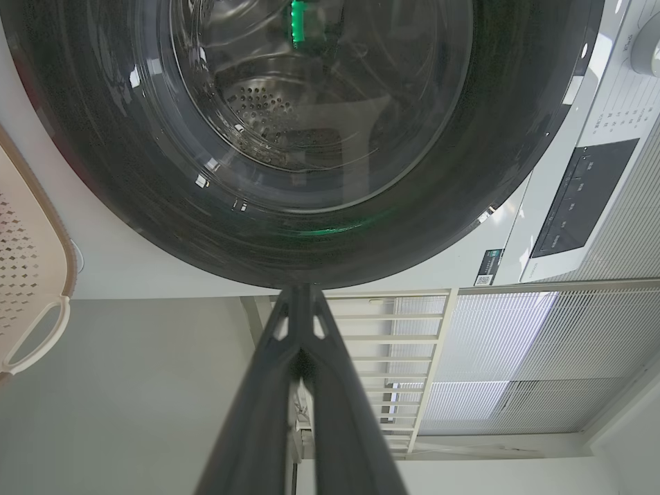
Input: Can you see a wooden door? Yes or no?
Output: no
Input: I need the actual distance from the door at column 300, row 137 to the spot at column 135, row 84, not the on-screen one. (Unit: cm) Digits only. Don't guess: give "none" if it isn't shown.
Output: 17.3
